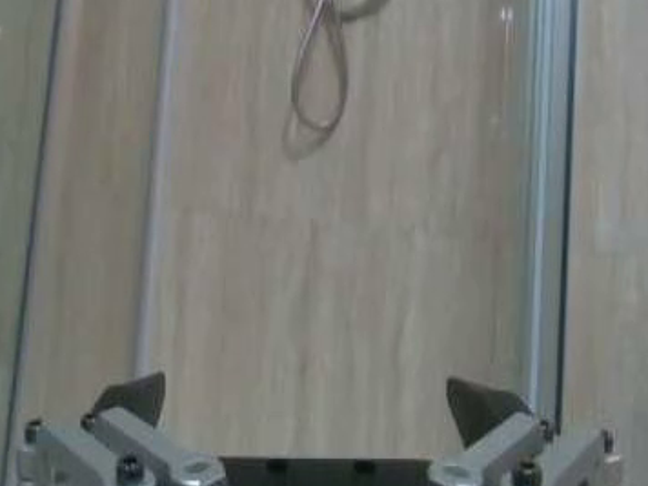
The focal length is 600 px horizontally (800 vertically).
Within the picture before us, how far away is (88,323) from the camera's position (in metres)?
0.48

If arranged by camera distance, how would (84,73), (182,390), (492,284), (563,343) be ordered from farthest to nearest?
(182,390) > (492,284) > (563,343) > (84,73)

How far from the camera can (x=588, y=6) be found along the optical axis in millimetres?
1210

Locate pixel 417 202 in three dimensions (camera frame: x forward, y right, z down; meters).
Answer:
(1.239, 0.193, -0.065)

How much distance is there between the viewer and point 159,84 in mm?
503

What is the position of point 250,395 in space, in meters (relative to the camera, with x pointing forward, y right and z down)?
(1.264, -0.158, 0.242)

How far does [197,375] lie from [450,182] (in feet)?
2.05

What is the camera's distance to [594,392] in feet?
3.75

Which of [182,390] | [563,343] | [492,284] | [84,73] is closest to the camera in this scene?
[84,73]

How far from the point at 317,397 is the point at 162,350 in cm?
36.2

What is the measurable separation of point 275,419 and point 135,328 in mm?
794

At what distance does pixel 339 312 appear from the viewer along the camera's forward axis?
1245mm

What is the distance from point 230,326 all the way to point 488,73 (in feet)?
2.23

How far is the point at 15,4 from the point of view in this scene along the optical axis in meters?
0.51

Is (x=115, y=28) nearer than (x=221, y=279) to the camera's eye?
Yes

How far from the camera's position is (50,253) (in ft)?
1.58

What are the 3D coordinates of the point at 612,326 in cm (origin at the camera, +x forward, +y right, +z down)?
(114.7, 53.5, 11.4)

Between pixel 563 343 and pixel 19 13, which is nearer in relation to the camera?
pixel 19 13

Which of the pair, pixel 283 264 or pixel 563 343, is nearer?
pixel 563 343

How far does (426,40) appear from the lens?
4.174 feet

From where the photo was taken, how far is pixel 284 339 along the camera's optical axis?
49.71 inches

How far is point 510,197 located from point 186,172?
0.70 m

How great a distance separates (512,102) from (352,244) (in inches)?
14.95
